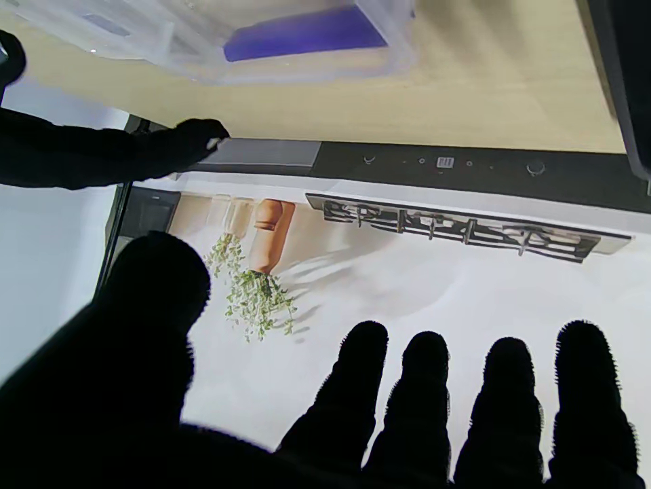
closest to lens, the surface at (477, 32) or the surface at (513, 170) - the surface at (477, 32)
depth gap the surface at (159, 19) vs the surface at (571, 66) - 72 mm
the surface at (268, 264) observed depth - 718 mm
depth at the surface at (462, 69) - 308 mm
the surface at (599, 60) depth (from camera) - 241 mm
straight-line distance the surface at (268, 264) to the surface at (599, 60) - 588 mm
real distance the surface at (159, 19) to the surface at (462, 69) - 261 mm
